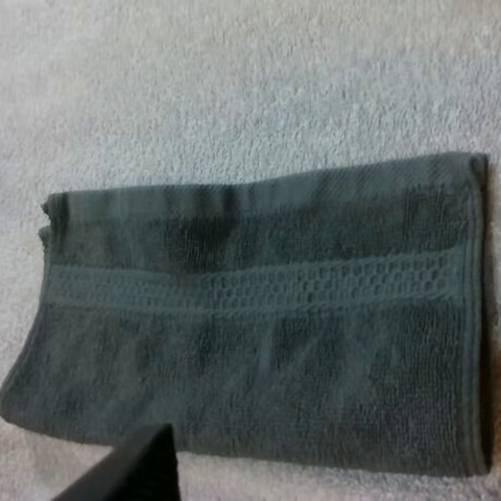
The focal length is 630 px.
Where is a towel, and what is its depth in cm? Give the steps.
Pixel: (268, 314)
Opposite edges: (241, 183), (242, 456)
Apparent size = √((242 − 241)² + (456 − 183)²) = 273 px
True size ≈ 14.9 cm
Depth = focal length × true size / apparent size = 630 × 14.9 / 273 = 34.4 cm
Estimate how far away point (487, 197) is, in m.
0.289
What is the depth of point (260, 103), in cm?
36.7
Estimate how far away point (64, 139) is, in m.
0.456
